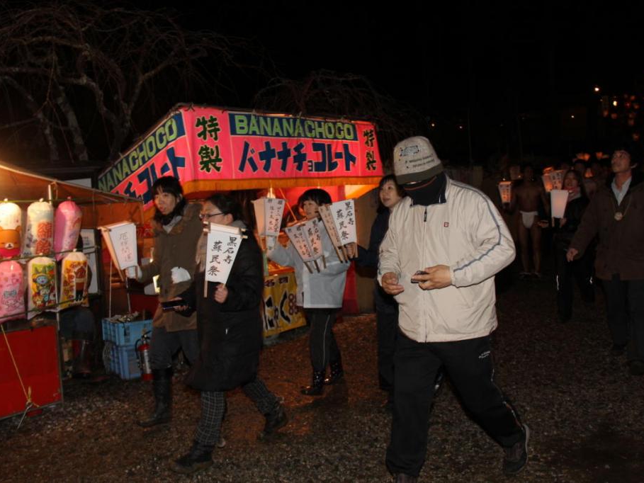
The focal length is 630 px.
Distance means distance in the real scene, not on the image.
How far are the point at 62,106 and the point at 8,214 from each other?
4790 millimetres

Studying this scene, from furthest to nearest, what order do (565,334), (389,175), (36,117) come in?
(36,117), (565,334), (389,175)

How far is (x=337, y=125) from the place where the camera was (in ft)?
31.2

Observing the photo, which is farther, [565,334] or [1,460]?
[565,334]

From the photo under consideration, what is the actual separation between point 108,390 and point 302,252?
273cm

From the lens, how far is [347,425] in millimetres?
5370

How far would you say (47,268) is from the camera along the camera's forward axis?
5.88m

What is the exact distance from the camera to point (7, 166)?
226 inches

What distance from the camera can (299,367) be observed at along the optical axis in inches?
287

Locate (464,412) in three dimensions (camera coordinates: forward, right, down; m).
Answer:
(5.51, 1.25, 1.51)

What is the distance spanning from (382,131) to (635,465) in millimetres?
7862

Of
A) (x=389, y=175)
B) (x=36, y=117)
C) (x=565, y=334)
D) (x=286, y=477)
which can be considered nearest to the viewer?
(x=286, y=477)

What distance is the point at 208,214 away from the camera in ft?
14.9

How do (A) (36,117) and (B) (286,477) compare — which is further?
(A) (36,117)

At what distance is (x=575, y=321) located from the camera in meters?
8.64

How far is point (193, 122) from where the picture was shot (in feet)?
22.9

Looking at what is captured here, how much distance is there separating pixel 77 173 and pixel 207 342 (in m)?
4.20

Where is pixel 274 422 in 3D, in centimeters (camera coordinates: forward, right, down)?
(511, -39, 148)

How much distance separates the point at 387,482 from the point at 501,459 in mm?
879

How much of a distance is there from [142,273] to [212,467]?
1860 millimetres

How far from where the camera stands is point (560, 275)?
8437 mm

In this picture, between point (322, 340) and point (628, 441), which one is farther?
point (322, 340)

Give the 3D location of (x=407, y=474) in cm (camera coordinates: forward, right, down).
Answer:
(379, 52, 141)
